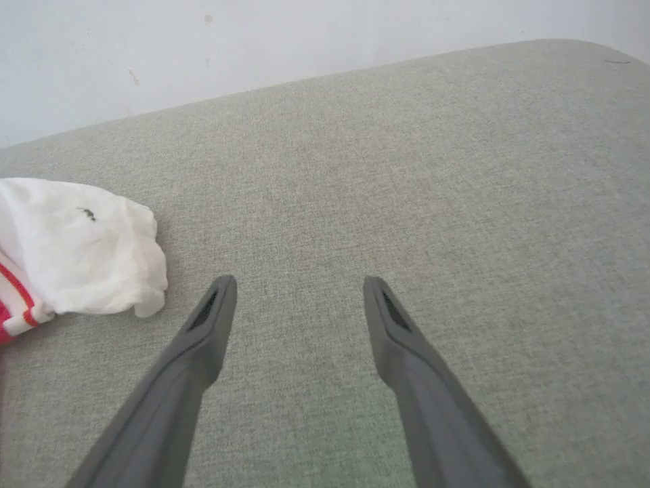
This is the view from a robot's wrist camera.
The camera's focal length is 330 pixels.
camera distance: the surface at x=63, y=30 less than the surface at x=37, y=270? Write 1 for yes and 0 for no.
0
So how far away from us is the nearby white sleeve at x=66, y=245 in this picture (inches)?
5.5
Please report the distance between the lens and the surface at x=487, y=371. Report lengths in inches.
5.2
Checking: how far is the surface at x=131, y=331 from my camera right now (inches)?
6.0
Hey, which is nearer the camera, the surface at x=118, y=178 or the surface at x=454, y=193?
surface at x=454, y=193
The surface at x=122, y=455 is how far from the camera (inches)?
2.1
